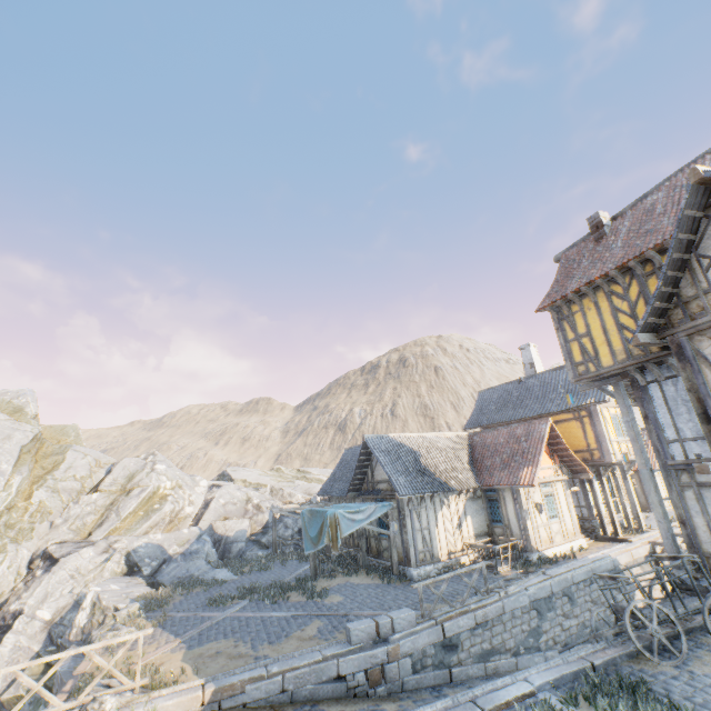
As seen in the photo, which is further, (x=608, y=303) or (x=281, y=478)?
(x=281, y=478)

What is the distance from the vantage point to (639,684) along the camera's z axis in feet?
23.1

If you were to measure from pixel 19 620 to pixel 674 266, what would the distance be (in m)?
27.7

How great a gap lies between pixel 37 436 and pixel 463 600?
28.5 metres

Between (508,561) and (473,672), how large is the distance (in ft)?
18.7

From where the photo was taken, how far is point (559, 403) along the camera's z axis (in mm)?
21219

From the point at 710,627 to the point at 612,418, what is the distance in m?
13.7

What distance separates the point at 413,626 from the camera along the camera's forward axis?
10344 millimetres

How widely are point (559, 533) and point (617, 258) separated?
44.4 ft

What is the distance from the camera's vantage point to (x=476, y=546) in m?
16.0

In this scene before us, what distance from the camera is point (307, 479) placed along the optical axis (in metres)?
40.1

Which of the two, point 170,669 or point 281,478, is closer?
point 170,669

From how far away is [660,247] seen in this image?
10.2 metres

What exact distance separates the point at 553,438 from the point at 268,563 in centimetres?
1760

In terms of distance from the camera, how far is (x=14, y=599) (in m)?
17.2

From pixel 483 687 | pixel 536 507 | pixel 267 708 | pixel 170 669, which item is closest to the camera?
pixel 483 687

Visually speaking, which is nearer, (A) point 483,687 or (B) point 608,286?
(A) point 483,687

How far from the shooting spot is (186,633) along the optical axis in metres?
11.8

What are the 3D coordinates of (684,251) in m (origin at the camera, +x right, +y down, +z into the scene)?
(7.55, -2.38, 8.15)

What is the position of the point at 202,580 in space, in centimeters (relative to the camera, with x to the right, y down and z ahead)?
(-761, 1120, 1770)

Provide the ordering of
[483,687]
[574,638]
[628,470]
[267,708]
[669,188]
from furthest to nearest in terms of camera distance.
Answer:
[628,470]
[574,638]
[669,188]
[267,708]
[483,687]

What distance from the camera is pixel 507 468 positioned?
18.0 metres

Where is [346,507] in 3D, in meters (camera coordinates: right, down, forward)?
(-0.45, 7.22, 16.92)
